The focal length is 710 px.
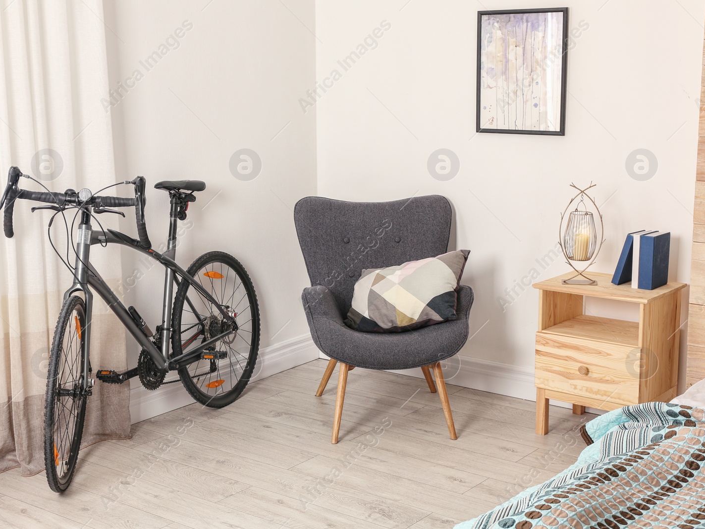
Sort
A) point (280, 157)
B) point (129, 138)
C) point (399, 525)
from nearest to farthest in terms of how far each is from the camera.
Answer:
1. point (399, 525)
2. point (129, 138)
3. point (280, 157)

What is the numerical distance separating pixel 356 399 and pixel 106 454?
115cm

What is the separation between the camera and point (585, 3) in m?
2.96

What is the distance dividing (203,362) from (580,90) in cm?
206

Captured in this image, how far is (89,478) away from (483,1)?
258 cm

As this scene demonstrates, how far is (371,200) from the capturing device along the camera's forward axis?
3736 mm

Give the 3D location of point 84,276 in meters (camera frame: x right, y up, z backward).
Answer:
(-0.93, -0.04, -2.47)

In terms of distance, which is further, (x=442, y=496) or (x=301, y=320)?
(x=301, y=320)

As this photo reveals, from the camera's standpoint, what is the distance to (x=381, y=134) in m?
3.64

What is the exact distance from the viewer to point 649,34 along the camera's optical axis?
283 cm

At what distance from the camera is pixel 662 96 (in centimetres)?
284

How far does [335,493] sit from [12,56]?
1.87m

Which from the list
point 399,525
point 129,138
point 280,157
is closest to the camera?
point 399,525

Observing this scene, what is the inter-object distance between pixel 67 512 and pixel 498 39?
2.56 m

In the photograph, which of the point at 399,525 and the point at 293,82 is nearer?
the point at 399,525

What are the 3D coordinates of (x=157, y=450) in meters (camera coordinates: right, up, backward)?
(-0.76, -0.73, -2.78)

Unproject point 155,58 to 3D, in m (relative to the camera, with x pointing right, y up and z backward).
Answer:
(-0.84, 0.88, -3.02)

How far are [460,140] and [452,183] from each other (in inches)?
8.2

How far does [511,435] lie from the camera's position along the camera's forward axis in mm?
2919

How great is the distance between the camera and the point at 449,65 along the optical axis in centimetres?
337

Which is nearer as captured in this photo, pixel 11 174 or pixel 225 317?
pixel 11 174

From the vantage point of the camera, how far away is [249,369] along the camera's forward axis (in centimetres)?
345

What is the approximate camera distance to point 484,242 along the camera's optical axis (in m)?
3.40
